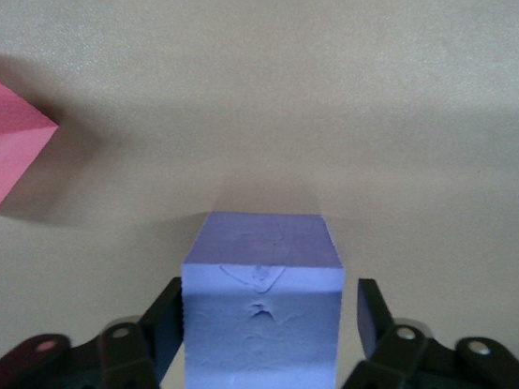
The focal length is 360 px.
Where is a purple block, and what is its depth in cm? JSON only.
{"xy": [262, 274], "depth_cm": 12.9}
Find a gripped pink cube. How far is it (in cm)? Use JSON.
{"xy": [23, 130], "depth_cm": 14.9}
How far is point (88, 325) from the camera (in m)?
0.196
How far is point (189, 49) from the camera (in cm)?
17.1
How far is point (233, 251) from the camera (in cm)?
14.0
